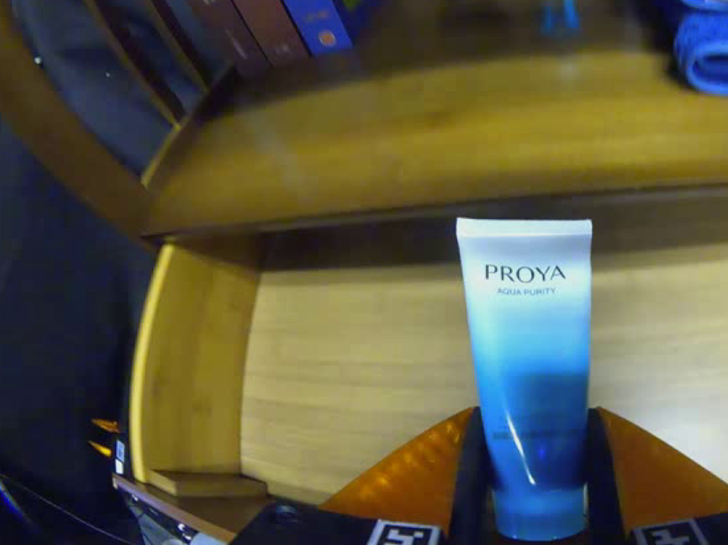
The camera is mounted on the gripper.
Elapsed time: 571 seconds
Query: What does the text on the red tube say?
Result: The tube isn't red; it's blue and white, and it says PROYA AQUA PURITY.
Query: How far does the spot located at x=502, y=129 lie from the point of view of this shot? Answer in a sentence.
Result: That's 195 millimeters.
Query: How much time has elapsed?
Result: 571 seconds
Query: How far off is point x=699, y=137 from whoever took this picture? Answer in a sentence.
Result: Point x=699, y=137 sits about 143 millimeters away.
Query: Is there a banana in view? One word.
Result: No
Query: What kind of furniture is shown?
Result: A wooden shelf unit
